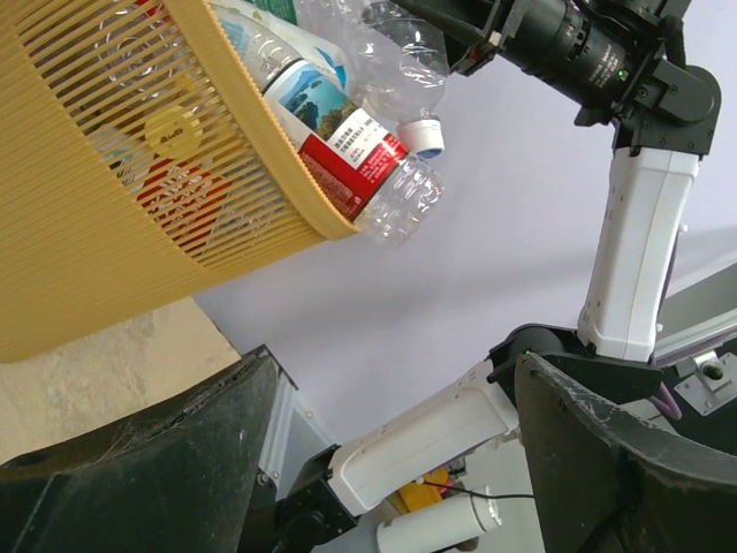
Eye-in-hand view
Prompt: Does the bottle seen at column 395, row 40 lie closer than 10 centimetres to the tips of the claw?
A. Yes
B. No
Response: B.

